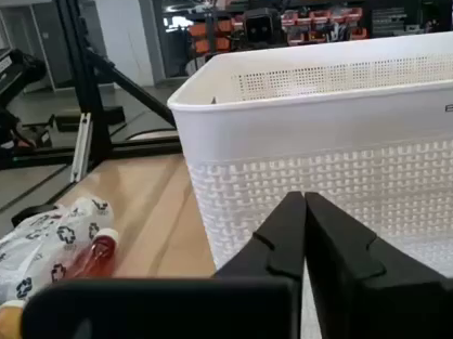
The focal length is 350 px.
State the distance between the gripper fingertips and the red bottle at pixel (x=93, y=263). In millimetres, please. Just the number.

376

